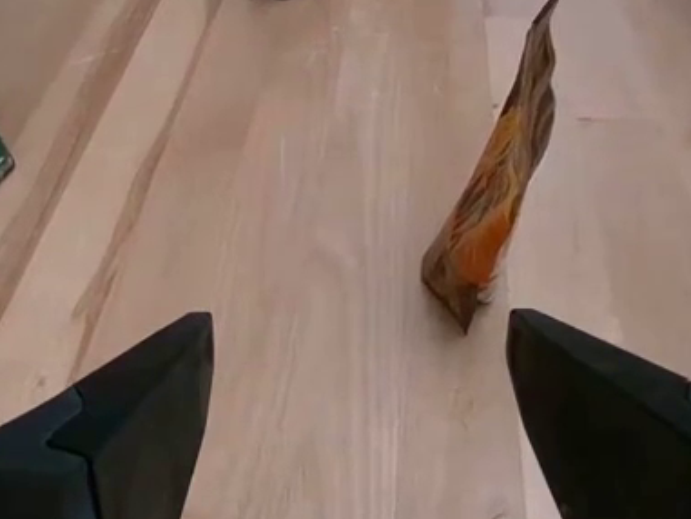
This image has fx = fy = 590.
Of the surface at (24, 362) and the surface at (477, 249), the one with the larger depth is the surface at (24, 362).
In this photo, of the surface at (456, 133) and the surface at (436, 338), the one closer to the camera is the surface at (436, 338).
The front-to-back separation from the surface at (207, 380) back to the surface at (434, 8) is 306 millimetres.
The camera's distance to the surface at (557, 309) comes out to 270 millimetres.
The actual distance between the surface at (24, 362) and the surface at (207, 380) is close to 194 millimetres.
